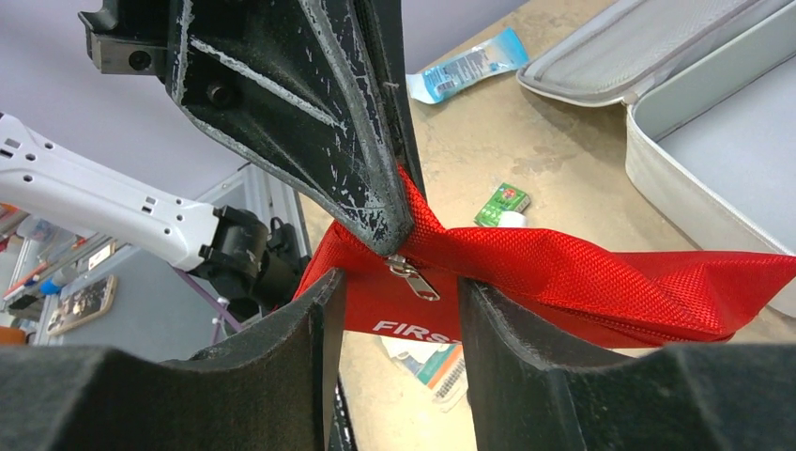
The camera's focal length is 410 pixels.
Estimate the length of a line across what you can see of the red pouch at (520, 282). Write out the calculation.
Physical size ≈ 13.5 cm
Edges: (322, 240), (738, 328)
Size in the image = √((738 - 322)² + (328 - 240)²) = 425 px
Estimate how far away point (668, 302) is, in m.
0.117
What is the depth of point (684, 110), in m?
0.404
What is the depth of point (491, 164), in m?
0.512
